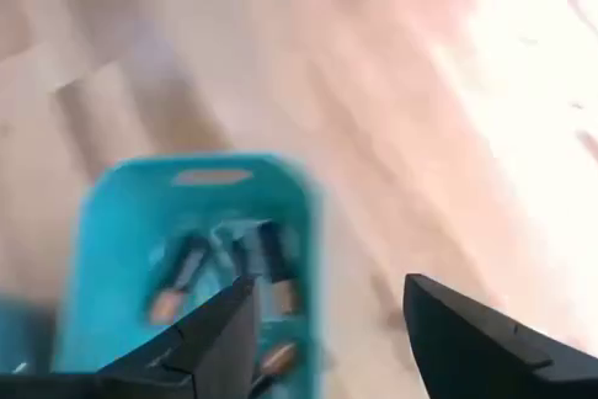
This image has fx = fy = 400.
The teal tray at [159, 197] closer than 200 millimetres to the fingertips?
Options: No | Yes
Yes
